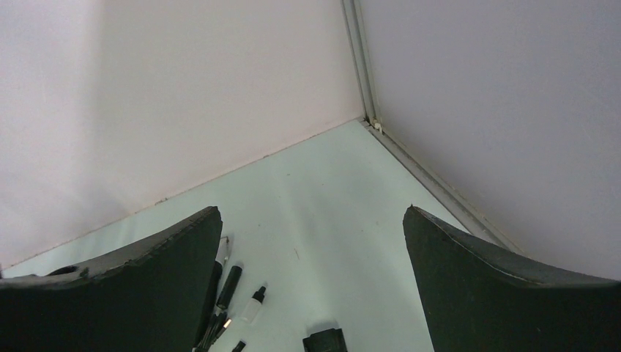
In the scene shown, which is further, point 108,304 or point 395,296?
point 395,296

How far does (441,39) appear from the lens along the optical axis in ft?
1.428

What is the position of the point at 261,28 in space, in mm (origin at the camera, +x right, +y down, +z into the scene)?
(-103, -299, 629)

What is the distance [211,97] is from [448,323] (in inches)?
26.04

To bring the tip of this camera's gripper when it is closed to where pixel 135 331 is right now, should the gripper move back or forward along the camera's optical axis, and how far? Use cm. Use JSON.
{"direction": "back", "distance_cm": 7.1}

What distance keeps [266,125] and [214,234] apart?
61.8 cm

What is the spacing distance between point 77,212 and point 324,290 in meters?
0.620

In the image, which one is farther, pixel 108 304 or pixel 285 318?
pixel 285 318

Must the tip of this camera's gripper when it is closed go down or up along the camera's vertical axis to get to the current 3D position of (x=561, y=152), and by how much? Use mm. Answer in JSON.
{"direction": "up", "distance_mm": 44}

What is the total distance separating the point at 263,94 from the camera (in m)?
0.699

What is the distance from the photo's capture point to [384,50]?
0.607 meters

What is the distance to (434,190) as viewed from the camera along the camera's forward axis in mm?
538

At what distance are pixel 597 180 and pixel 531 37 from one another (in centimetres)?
15.3

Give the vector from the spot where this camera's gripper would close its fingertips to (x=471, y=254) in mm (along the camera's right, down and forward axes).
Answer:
(45, 4, -61)

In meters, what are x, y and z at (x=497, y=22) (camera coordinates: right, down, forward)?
(0.200, -0.168, 0.337)

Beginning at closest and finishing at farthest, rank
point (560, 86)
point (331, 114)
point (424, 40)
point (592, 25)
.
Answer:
point (592, 25), point (560, 86), point (424, 40), point (331, 114)

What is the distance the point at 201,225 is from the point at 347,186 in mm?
483

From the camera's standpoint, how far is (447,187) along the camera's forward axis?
0.550m

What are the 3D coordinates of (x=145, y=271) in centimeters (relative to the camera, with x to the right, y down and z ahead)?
(-4.5, 2.5, 8.3)

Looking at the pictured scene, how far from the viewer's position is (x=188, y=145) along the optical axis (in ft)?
2.321

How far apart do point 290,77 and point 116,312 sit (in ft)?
2.212

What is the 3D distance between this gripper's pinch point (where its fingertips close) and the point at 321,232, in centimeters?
38.7

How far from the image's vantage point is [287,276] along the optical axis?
480 millimetres

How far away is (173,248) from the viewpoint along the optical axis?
9.9 cm

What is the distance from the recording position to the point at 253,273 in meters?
0.503

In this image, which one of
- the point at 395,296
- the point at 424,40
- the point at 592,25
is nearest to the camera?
the point at 592,25

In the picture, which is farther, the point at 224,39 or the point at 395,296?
the point at 224,39
